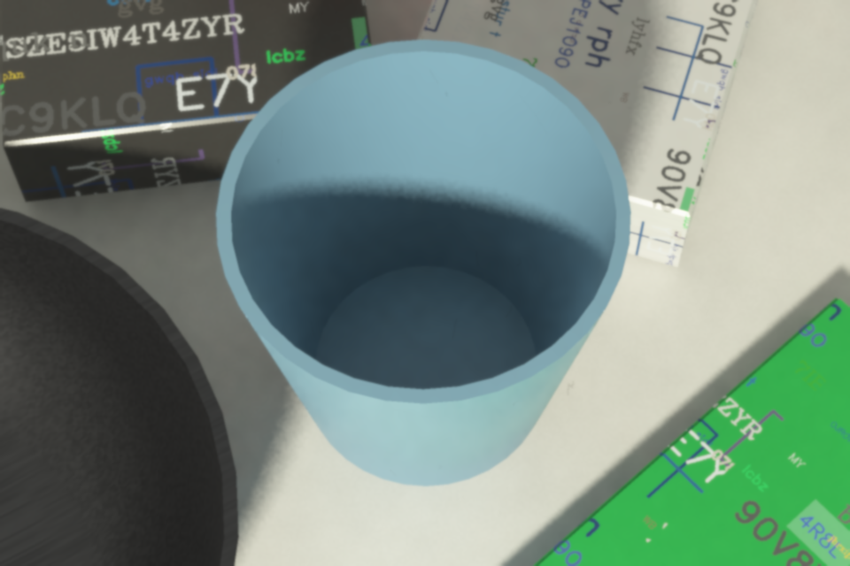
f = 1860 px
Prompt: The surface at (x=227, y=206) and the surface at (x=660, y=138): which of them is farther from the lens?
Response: The surface at (x=660, y=138)

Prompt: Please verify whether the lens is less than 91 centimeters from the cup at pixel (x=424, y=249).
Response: Yes

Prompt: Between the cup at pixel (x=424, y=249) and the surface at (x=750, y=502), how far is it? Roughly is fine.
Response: 10 centimeters

